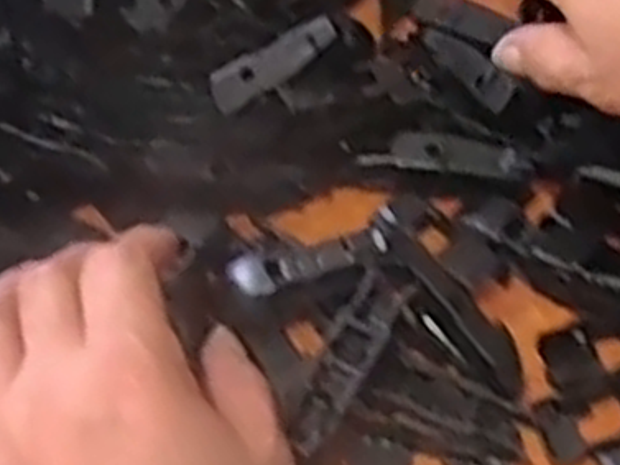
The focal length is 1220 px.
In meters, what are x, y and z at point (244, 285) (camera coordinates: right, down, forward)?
(-0.023, 0.019, 0.433)

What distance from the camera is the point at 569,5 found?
0.396 m

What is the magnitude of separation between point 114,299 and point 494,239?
15.0 cm

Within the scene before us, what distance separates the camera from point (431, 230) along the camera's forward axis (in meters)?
0.462

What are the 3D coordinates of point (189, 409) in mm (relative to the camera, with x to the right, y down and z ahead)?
(-34, 50, 347)

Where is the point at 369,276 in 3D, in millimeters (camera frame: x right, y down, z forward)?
(21, 15, 423)

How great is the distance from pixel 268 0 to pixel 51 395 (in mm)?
222

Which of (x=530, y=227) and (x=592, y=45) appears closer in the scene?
(x=592, y=45)

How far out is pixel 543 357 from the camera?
0.429m

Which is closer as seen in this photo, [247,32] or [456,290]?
[456,290]

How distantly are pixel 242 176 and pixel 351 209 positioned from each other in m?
0.043

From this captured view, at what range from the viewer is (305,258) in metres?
0.431

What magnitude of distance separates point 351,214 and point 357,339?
2.73 inches

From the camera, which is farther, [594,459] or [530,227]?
[530,227]

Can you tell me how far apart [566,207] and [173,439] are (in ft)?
0.595

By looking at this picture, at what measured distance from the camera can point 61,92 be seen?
463mm

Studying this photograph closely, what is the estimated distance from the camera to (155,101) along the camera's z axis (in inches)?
18.82

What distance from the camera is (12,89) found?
18.31 inches

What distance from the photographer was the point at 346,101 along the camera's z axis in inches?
18.28

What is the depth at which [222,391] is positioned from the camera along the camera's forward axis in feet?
1.247

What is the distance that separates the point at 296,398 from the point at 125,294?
0.072m
